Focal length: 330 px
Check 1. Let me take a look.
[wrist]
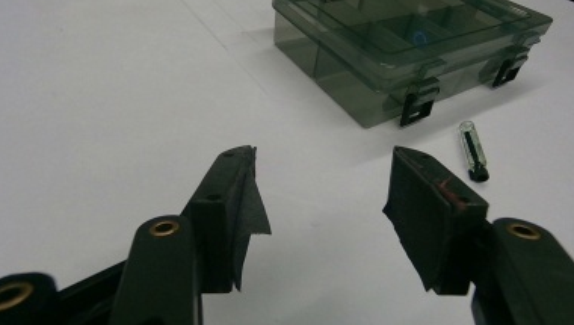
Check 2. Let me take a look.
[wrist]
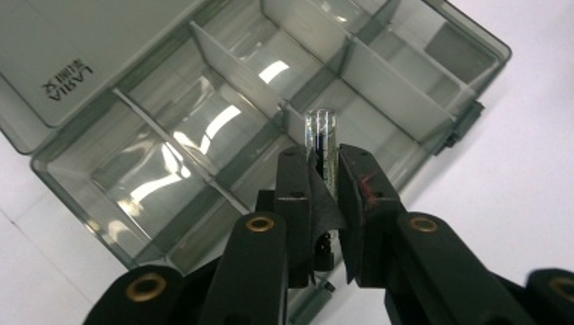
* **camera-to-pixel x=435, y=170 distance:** 19 centimeters
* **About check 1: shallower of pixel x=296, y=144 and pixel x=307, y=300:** pixel x=307, y=300
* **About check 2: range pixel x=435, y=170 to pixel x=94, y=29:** 22 centimeters
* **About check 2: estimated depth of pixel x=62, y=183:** 15 centimeters
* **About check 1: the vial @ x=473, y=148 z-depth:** 22 centimeters
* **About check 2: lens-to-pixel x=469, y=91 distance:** 19 centimeters
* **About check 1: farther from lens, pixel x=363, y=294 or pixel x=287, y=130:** pixel x=287, y=130
